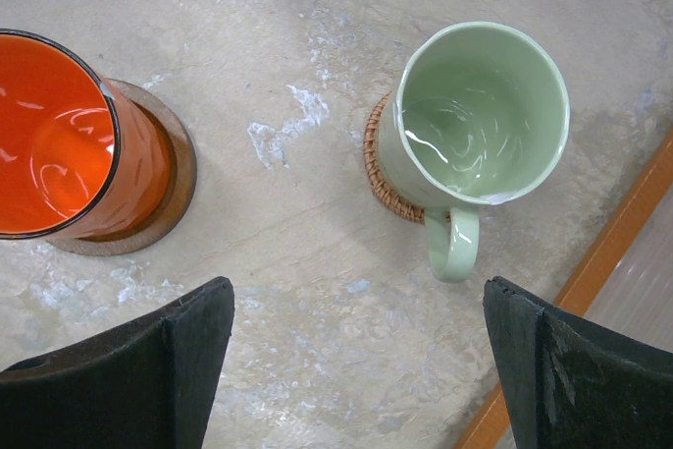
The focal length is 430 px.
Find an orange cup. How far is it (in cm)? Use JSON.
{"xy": [56, 163], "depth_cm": 25.1}
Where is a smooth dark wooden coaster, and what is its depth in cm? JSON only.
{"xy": [125, 242], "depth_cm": 26.3}
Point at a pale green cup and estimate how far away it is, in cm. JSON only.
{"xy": [475, 116], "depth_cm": 27.6}
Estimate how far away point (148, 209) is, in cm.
24.7
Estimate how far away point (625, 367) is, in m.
0.071
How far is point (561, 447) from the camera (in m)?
0.093
